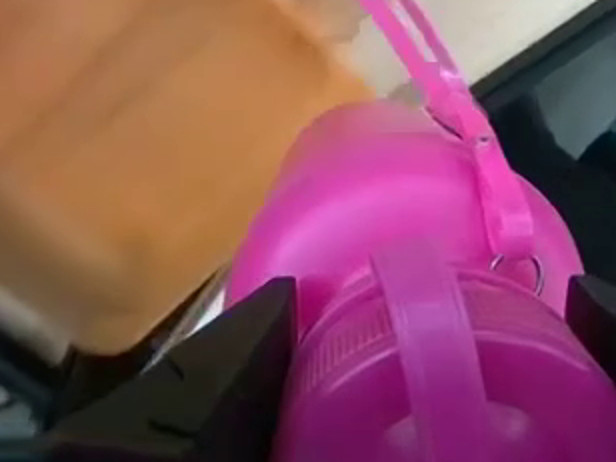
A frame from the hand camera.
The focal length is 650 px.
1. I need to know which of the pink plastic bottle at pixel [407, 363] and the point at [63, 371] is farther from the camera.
The point at [63, 371].
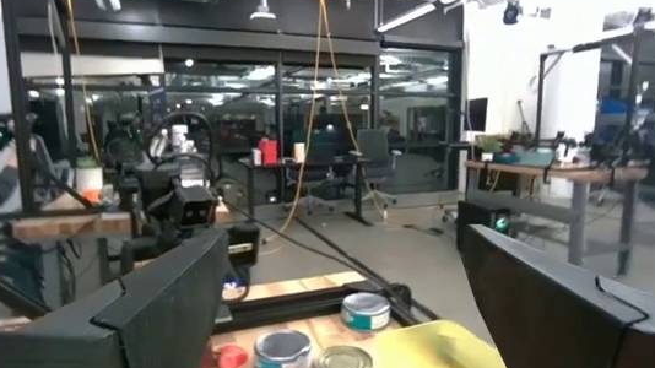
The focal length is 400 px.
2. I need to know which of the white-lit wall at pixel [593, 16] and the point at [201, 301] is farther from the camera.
The white-lit wall at pixel [593, 16].
